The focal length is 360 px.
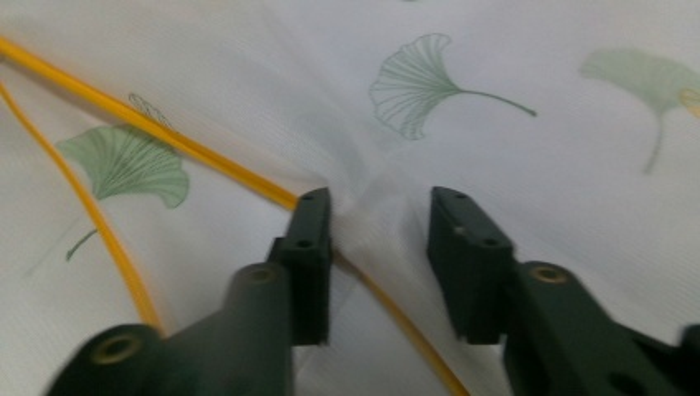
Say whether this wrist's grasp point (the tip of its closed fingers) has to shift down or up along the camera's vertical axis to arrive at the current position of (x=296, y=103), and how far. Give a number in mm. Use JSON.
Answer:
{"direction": "up", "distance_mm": 41}

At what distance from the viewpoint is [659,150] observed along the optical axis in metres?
0.123

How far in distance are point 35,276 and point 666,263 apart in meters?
0.179

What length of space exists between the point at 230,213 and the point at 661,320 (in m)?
0.111

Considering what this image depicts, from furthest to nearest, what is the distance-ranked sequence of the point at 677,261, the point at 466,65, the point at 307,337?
1. the point at 466,65
2. the point at 677,261
3. the point at 307,337

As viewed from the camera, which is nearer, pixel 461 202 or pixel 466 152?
pixel 461 202

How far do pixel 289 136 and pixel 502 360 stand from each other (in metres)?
0.082

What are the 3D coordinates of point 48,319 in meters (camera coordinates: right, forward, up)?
(-0.078, 0.092, -0.031)

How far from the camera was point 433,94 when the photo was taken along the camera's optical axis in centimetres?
13.8

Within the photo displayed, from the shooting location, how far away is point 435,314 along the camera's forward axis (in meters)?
0.085

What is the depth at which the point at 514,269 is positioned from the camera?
0.071 meters

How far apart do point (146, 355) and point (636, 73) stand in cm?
18.3

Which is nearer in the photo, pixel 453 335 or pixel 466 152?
pixel 453 335

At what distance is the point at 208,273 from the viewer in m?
0.094

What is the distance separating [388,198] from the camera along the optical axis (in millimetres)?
98

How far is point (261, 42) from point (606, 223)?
14.5 centimetres

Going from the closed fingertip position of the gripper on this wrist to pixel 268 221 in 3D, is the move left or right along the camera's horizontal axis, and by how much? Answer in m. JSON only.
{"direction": "left", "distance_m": 0.031}

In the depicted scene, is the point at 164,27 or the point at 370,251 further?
the point at 164,27

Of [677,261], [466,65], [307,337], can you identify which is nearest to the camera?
[307,337]

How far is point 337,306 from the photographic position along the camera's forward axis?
0.090m

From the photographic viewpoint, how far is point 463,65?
5.70 inches

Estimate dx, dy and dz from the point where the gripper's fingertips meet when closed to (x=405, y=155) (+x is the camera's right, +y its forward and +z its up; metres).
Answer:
(0.011, 0.014, 0.023)

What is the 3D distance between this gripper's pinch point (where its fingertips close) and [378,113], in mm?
47

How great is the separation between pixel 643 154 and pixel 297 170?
0.118 metres

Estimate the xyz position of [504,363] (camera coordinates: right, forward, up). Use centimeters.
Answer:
(3.2, 7.3, -3.4)

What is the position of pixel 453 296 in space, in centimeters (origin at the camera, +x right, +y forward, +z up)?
(2.3, 8.0, -2.2)

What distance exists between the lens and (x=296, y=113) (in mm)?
118
